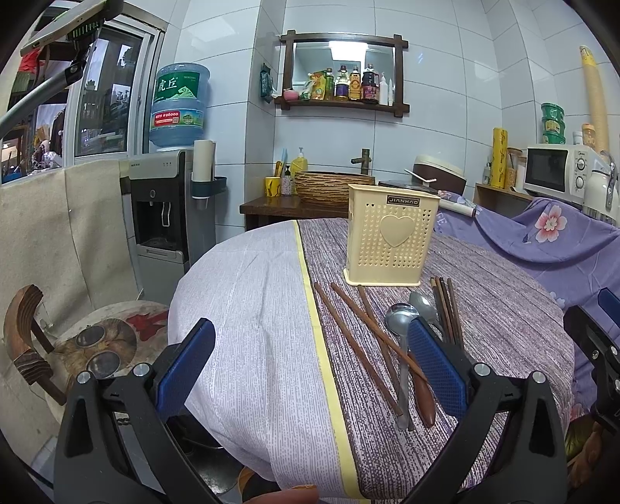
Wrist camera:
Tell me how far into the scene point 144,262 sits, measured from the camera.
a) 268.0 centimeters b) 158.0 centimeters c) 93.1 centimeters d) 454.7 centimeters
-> c)
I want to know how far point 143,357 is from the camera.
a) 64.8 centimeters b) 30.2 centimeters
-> b)
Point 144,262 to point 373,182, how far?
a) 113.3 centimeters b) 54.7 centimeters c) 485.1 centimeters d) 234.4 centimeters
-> a)
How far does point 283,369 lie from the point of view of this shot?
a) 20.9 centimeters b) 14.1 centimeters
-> a)
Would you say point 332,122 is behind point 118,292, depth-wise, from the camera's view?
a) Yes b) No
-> a)
